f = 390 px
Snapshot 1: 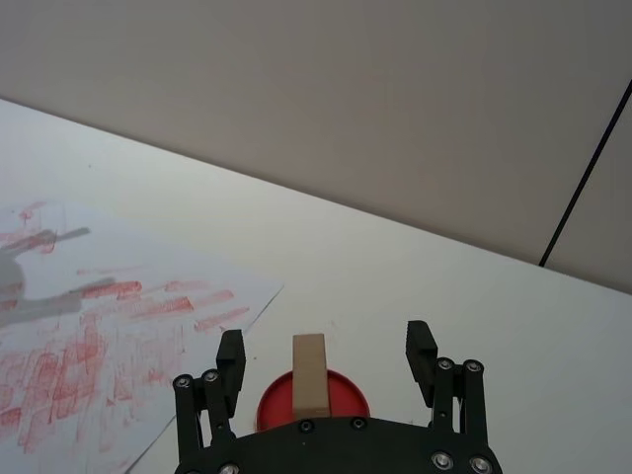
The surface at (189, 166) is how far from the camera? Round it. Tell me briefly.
48 cm, roughly.
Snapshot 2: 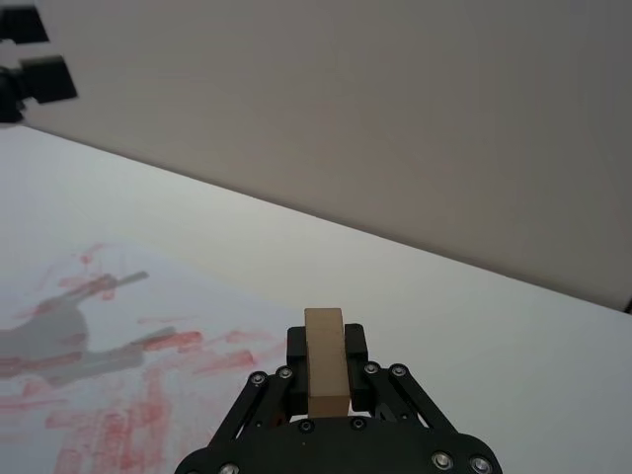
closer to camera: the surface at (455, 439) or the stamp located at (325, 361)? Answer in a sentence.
The surface at (455, 439) is in front.
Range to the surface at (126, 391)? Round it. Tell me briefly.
25 cm from the camera.
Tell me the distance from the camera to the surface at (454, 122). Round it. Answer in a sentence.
It's about 36 cm away.
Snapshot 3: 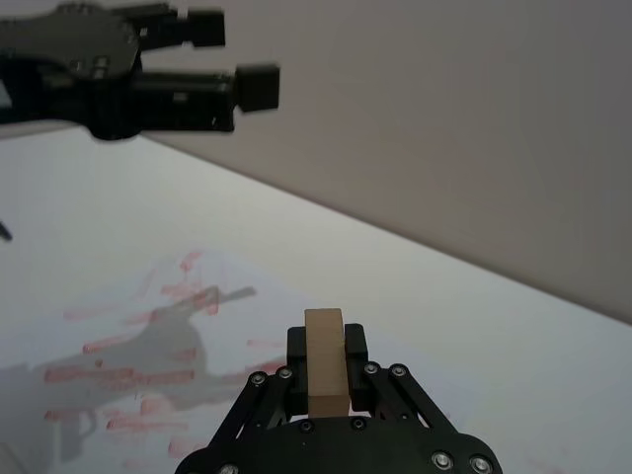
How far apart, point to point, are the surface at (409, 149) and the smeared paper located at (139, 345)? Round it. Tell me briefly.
About 31 cm, straight-line.
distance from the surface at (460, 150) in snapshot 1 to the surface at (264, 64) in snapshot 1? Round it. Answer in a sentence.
It comes to 22 cm.
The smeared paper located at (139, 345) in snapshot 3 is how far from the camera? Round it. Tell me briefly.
Approximately 28 cm.
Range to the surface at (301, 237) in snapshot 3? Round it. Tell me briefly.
Maybe 42 cm.
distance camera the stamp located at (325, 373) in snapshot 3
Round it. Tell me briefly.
About 15 cm from the camera.
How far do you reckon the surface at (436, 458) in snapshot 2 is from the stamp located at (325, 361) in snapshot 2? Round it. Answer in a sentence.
That's roughly 6 cm.
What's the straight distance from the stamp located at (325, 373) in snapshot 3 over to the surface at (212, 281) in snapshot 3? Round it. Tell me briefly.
Around 22 cm, point to point.
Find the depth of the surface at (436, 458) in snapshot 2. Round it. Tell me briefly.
Depth: 10 cm.
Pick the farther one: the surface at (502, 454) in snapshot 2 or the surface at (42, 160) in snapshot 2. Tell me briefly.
the surface at (42, 160) in snapshot 2
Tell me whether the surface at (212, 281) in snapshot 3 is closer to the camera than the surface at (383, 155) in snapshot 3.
Yes.
